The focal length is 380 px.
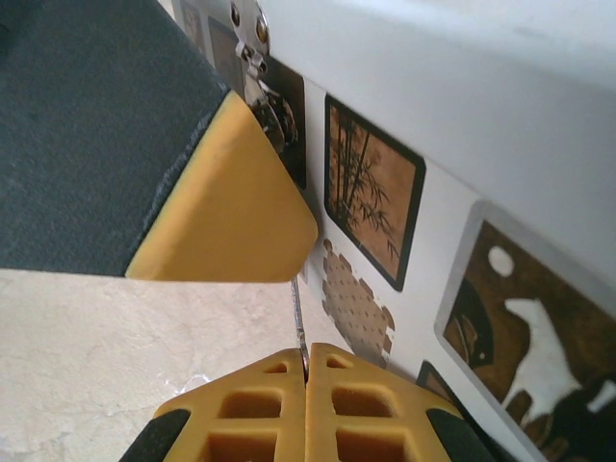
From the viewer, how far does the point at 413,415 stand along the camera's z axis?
6.2cm

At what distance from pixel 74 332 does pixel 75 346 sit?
0.011 meters

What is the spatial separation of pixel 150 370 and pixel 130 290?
0.201ft

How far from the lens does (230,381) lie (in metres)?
0.074

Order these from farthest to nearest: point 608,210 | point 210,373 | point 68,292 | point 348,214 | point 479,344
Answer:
point 68,292 → point 210,373 → point 348,214 → point 479,344 → point 608,210

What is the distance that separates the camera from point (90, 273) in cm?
6.2

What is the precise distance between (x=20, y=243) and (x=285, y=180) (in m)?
0.047

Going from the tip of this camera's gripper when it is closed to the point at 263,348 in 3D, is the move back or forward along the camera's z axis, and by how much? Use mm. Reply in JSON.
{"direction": "forward", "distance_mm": 114}

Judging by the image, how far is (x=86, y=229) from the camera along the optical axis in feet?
0.202

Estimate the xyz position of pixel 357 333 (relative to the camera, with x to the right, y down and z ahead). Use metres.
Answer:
(0.013, 0.026, 0.094)

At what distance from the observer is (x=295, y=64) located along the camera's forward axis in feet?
0.241

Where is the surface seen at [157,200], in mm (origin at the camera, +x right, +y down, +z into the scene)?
(-25, -5, 64)

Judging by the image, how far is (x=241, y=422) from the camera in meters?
0.060

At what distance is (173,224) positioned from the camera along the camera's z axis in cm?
6.5

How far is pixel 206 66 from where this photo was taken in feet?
0.216

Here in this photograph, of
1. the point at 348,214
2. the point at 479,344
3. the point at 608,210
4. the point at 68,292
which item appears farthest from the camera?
the point at 68,292

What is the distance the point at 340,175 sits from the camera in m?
0.076

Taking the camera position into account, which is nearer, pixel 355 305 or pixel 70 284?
pixel 355 305

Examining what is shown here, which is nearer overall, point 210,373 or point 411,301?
point 411,301

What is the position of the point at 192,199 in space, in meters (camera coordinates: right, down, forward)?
(-0.019, -0.005, 0.065)

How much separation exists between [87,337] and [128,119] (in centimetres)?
23.9

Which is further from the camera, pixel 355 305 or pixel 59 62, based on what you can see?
pixel 355 305

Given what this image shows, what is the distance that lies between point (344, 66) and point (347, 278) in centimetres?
4.7

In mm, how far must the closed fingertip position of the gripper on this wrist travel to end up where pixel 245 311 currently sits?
134

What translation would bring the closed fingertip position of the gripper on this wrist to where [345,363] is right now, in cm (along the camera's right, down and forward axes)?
(0.8, -0.5, -1.2)

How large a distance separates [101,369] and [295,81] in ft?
0.771

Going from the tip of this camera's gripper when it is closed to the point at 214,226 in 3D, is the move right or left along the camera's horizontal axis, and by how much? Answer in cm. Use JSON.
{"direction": "left", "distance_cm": 1.7}
